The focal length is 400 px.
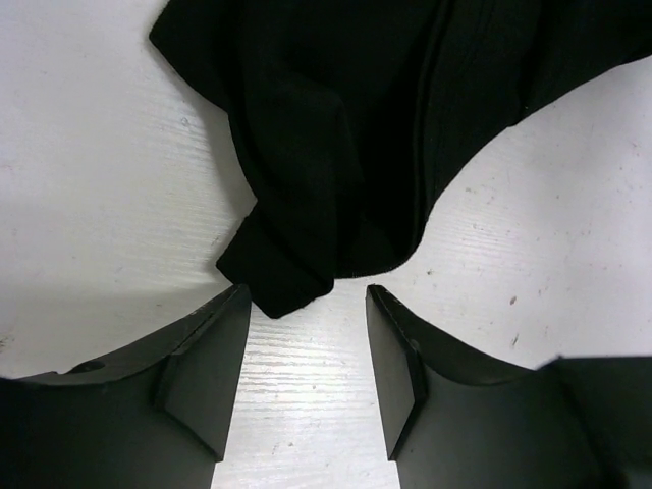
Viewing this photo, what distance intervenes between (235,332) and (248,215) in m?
0.05

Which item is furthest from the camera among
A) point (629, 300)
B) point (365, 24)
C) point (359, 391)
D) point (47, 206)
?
point (629, 300)

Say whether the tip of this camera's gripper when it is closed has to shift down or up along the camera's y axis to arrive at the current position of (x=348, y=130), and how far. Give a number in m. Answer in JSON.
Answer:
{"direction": "up", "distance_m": 0.064}

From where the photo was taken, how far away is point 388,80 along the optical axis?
165 millimetres

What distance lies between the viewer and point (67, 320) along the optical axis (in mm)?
137

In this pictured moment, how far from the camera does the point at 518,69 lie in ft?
0.64

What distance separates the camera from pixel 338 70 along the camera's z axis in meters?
0.15

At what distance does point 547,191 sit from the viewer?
0.783 ft

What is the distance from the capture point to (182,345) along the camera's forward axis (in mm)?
88

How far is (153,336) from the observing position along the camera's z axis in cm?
9.4

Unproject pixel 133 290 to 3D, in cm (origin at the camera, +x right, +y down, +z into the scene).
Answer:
(-6.8, 1.5, 14.5)

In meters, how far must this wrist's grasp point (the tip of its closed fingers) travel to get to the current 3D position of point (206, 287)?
0.04

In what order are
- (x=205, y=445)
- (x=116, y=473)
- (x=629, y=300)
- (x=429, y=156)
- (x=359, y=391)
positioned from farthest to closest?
(x=629, y=300)
(x=359, y=391)
(x=429, y=156)
(x=205, y=445)
(x=116, y=473)

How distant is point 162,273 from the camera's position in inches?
5.86

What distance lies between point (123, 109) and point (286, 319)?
0.10 m

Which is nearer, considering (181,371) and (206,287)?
(181,371)

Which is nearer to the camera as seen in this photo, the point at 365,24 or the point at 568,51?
the point at 365,24

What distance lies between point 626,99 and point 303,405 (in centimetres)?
28.1

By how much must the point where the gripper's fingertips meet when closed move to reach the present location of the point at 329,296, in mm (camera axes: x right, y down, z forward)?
(10, 5, 33)

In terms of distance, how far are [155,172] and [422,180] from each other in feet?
0.36

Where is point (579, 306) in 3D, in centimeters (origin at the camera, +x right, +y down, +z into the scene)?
(18.0, 3.9, 27.1)

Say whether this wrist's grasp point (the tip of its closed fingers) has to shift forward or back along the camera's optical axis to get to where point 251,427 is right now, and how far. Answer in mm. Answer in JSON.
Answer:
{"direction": "forward", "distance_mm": 26}

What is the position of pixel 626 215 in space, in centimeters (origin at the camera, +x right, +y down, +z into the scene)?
(21.9, -2.5, 27.9)

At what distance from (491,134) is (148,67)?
0.16 meters

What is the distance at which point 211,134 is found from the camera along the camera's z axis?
0.15 meters

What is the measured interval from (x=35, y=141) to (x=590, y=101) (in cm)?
29.0
